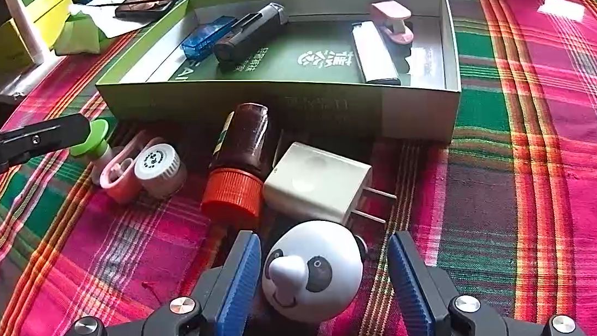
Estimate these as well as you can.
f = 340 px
<question>Tell me how far into the scene the orange cap at (233, 194) sits, measured from the camera.</question>
<answer>0.139 metres</answer>
<question>Tell me how far into the scene the white round cap at (159, 169) sits, measured from the camera.</question>
<answer>0.167 metres</answer>
<question>distance from the white round cap at (159, 169) to the orange cap at (233, 194)?</question>
<answer>0.057 metres</answer>
<question>For my lab report, what is the width of the orange cap at (233, 194)?</question>
<answer>0.026 metres</answer>
